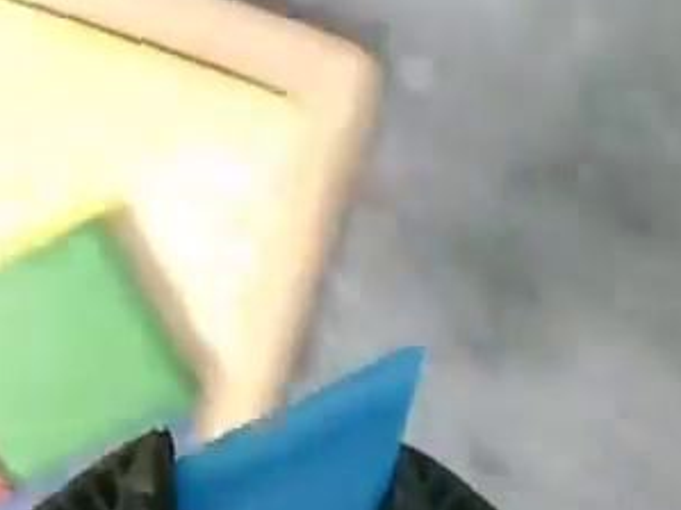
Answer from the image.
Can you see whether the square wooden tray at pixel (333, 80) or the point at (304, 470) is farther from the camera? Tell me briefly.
Probably the square wooden tray at pixel (333, 80).
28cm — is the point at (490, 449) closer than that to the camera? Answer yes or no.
Yes.
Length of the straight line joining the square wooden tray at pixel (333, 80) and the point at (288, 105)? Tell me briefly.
roughly 0.8cm
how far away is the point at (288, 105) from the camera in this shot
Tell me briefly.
It's roughly 16.4cm from the lens.
